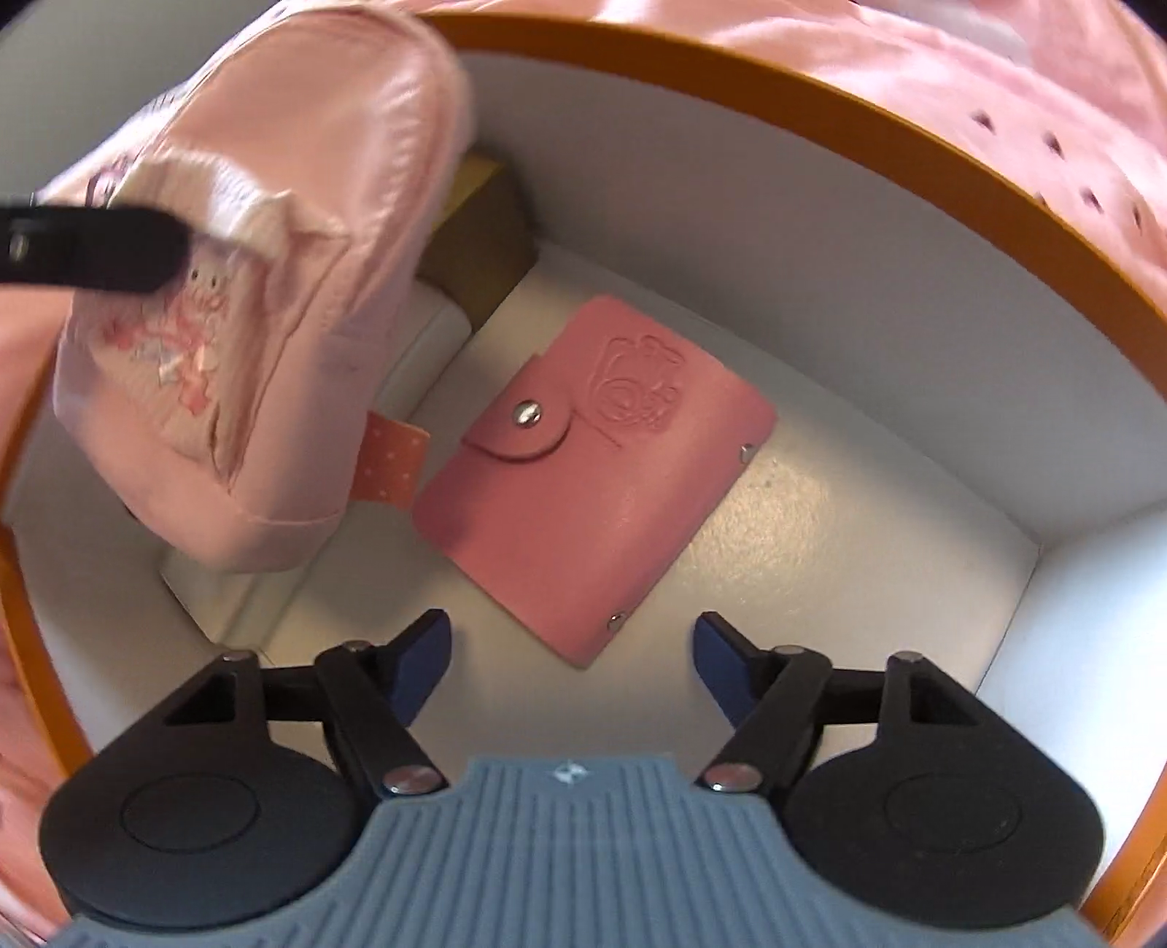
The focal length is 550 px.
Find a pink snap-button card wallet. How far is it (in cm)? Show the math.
Location: (585, 478)
Opposite edges: (490, 595), (693, 344)
Size in the image = √((693 - 490)² + (595 - 344)²) = 323 px
True size ≈ 10.5 cm
Depth = focal length × true size / size in the image = 550 × 10.5 / 323 = 17.9 cm
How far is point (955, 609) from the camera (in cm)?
15.0
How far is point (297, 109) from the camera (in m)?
0.075
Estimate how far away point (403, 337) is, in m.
0.178
